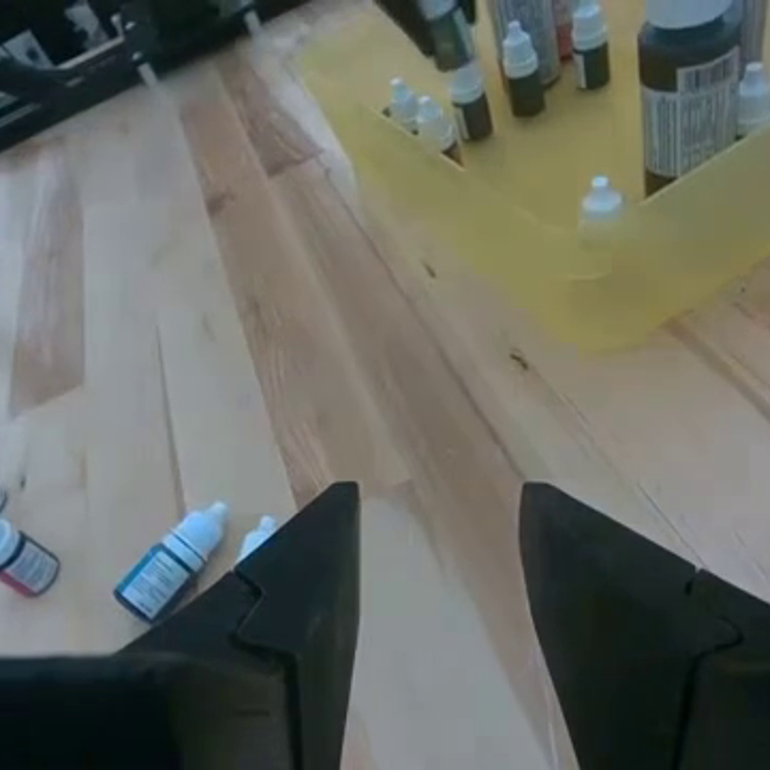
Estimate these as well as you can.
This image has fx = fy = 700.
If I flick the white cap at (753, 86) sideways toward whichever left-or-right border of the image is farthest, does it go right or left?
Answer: Left.
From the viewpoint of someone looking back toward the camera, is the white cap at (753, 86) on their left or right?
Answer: Left.
